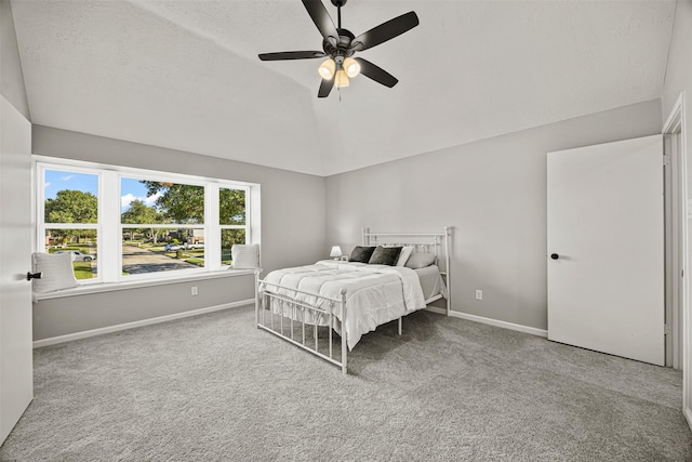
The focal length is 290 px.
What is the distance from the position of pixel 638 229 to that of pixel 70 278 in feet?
20.1

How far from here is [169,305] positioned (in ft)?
13.4

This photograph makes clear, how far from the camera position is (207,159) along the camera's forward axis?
4484 mm

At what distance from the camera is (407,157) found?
15.5ft

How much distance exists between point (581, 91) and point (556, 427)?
10.2 ft

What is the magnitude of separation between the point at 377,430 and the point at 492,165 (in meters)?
3.41

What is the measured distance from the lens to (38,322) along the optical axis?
124 inches

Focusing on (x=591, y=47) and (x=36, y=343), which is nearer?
(x=591, y=47)

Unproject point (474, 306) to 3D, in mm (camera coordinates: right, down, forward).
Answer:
(1790, 1058, 3982)

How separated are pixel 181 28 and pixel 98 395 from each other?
11.2 feet

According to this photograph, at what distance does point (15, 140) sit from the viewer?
76.6 inches

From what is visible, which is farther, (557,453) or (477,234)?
(477,234)

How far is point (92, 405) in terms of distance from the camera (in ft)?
6.93

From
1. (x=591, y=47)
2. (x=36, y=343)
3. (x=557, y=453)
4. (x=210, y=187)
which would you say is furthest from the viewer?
(x=210, y=187)

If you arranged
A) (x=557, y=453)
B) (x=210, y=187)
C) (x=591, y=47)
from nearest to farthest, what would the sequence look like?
1. (x=557, y=453)
2. (x=591, y=47)
3. (x=210, y=187)

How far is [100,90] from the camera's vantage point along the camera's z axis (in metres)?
3.13

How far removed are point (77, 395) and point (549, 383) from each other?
379 cm

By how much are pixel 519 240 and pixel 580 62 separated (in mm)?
1937

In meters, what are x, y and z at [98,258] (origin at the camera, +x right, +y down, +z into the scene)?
(-3.27, 0.36, 3.77)

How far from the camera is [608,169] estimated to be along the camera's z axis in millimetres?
2881

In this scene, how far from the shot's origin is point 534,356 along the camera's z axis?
285cm

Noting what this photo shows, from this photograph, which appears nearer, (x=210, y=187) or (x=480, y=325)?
(x=480, y=325)

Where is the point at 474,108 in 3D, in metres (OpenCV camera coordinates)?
(1.59, -1.52, 3.54)
